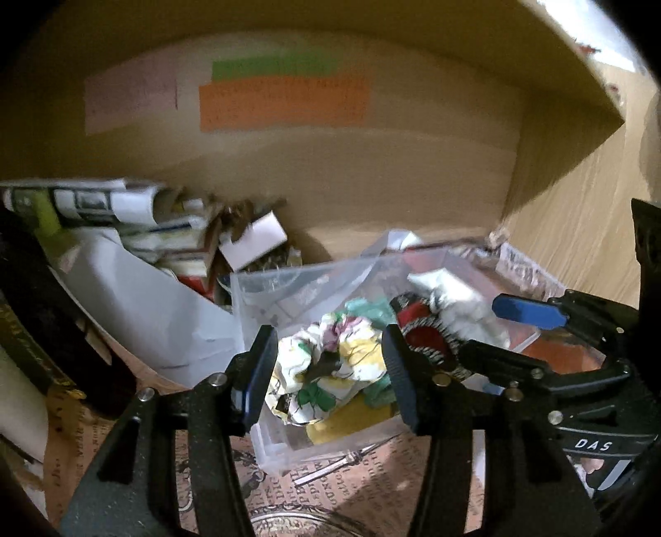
### Does the spot at (x=295, y=471) fall at a range of less than 10cm from the camera? Return a boolean.
false

### The spot at (x=514, y=244) or the spot at (x=120, y=277), farther from camera?
spot at (x=514, y=244)

### Guess how far the spot at (x=476, y=229) is from the lens. (in cm) Number only.
43.9

### What's the distance to the spot at (x=402, y=179) from the camera position (cm)? Number only.
34.7

### What's the z-distance of the spot at (x=394, y=87) from the camera (cm)? Number only.
26.2

### Less than 8.4cm from the camera: is that where the spot at (x=128, y=345) is? Return a boolean.
false

